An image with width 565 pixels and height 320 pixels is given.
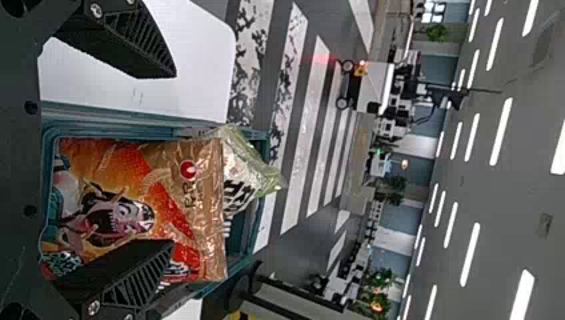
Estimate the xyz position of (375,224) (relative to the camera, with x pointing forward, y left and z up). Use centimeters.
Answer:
(1371.1, -439.0, -314.1)

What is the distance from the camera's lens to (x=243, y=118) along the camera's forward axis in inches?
81.35

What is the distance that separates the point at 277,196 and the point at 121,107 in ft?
8.73

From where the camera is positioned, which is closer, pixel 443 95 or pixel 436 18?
pixel 443 95

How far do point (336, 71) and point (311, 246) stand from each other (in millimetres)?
2829

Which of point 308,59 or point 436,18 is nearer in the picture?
point 308,59

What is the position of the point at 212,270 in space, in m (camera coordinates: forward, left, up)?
(0.294, 0.071, -0.114)

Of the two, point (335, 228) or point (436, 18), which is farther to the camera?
point (436, 18)

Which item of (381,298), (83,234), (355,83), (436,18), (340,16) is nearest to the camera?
(83,234)

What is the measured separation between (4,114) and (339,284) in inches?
248.24

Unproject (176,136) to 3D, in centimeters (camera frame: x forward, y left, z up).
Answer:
(25.1, 9.2, 1.9)

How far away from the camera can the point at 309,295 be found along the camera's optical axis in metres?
2.68

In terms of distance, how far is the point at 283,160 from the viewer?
9.549 ft

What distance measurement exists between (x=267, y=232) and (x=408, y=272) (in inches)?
515.68

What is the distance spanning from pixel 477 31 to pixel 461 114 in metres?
2.86

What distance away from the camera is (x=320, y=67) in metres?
3.37

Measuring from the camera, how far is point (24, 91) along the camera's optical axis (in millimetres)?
119

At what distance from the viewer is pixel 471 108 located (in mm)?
8325

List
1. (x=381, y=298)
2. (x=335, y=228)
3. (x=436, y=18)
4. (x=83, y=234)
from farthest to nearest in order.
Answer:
1. (x=436, y=18)
2. (x=381, y=298)
3. (x=335, y=228)
4. (x=83, y=234)

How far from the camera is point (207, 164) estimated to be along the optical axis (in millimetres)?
237

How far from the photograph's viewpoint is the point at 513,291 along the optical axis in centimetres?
354.6

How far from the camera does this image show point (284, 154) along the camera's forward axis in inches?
114.22

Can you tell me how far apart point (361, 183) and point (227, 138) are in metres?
8.37
